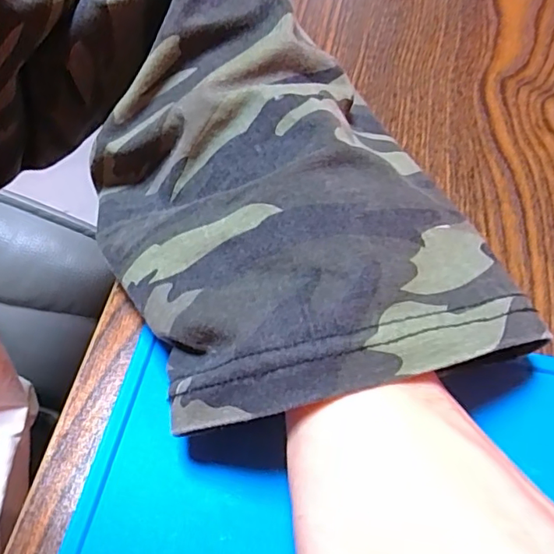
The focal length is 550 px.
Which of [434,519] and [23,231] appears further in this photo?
[23,231]

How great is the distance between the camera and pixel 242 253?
159mm

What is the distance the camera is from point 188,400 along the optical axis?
15.1cm

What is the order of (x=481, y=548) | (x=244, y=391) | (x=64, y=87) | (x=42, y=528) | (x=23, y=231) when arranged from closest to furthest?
(x=481, y=548) < (x=244, y=391) < (x=42, y=528) < (x=64, y=87) < (x=23, y=231)

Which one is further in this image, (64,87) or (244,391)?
(64,87)

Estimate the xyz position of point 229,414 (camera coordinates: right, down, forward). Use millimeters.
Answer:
(-13, 36, 143)

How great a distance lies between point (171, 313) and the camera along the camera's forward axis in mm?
160

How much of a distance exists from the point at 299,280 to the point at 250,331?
21 millimetres

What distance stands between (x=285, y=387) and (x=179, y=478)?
0.194 ft

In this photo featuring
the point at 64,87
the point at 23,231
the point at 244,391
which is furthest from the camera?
the point at 23,231

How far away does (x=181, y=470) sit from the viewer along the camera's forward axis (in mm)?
173

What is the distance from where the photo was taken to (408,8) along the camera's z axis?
317 mm

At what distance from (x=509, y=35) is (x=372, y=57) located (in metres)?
0.073

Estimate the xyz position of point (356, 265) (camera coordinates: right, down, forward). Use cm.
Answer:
(2.1, -0.3, 15.2)

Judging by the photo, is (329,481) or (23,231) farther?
(23,231)

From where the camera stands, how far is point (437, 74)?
282 millimetres

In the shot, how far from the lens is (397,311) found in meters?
0.150

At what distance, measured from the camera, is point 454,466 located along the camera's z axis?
128 millimetres

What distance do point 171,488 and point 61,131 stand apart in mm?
193

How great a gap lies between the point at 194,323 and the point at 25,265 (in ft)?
1.072

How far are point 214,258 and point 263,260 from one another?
0.017m

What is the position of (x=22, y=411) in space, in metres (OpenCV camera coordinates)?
(-0.146, 0.077, 0.300)

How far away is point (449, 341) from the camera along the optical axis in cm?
14.9
